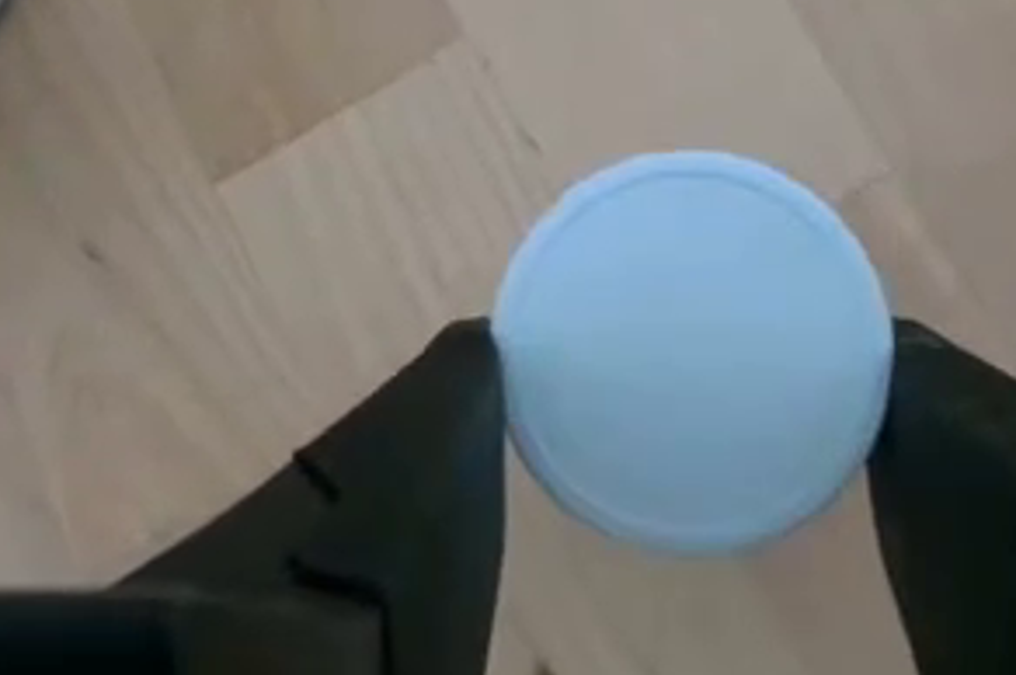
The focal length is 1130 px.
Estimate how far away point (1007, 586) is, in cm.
7.4
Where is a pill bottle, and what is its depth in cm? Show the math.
Location: (694, 349)
Edge pixels: (692, 151), (692, 551)
Size in the image = 551 − 151 = 400 px
Actual size ≈ 3.3 cm
Depth = focal length × actual size ÷ size in the image = 1130 × 3.3 ÷ 400 = 9.3 cm
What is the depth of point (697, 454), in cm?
9.2
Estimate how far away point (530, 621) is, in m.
0.163
